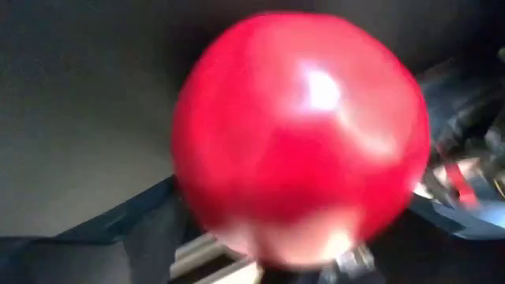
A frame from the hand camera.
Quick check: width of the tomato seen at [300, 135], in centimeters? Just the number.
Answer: 7.4
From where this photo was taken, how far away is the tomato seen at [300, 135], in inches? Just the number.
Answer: 2.5
